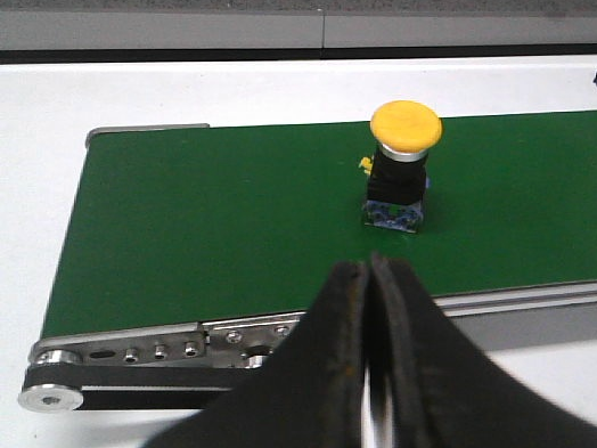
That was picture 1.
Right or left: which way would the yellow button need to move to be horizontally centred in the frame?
left
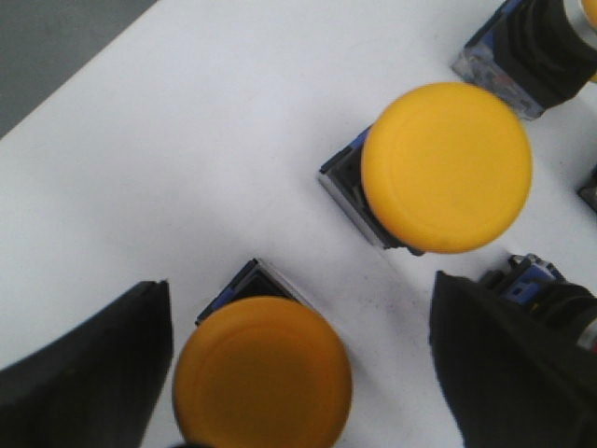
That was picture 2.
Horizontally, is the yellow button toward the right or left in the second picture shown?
right
